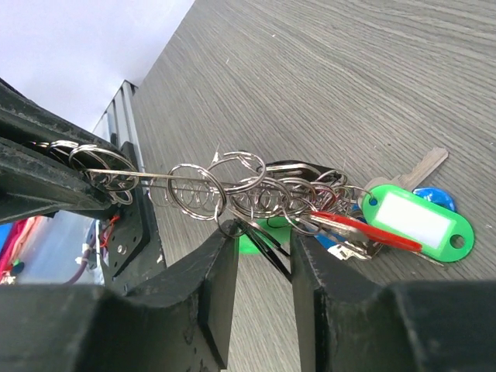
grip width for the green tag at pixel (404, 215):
1.9 cm
